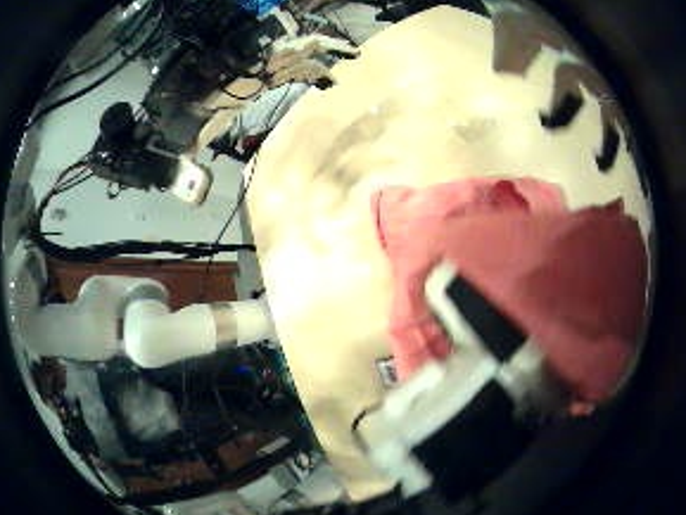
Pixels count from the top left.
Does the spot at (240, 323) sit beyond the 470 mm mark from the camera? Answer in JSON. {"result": false}
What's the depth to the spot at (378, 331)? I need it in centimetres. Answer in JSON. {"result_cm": 21.3}
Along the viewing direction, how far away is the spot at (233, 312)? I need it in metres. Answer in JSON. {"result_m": 0.293}
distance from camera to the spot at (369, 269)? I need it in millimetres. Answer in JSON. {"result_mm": 225}
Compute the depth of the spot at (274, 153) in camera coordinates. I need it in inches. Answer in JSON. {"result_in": 14.6}
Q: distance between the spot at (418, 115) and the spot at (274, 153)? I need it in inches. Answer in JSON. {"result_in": 13.0}
